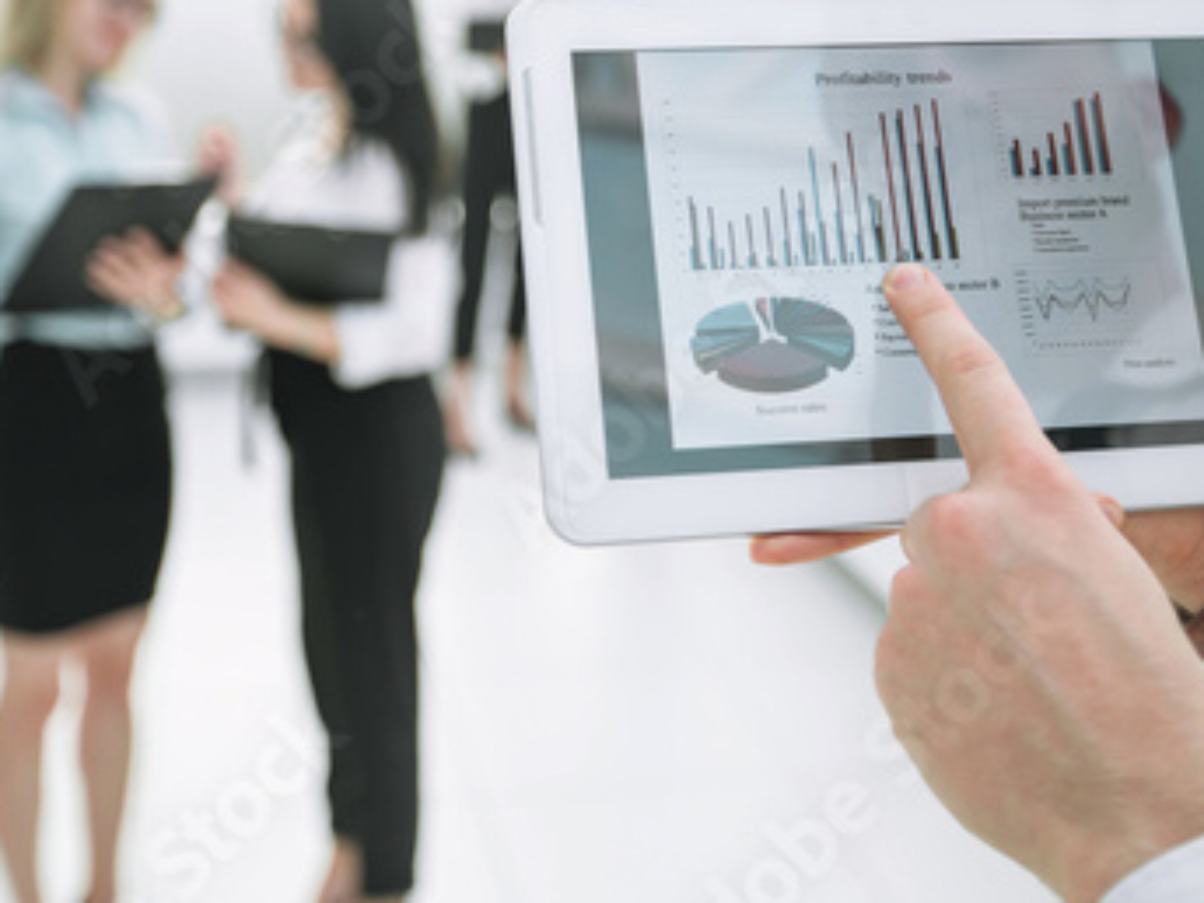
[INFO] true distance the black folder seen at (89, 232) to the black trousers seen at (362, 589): 0.7 metres
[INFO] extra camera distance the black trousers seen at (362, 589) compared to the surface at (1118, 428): 1.5 metres
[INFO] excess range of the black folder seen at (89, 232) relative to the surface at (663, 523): 1.5 metres
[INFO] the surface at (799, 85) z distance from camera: 1.9 metres
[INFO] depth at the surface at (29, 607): 3.2 metres
